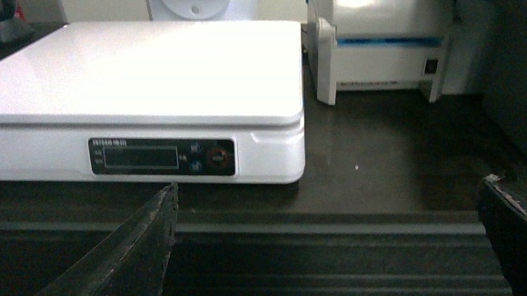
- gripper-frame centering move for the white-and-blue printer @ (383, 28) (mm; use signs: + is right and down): (102, 66)
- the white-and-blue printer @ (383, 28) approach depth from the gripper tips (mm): 371
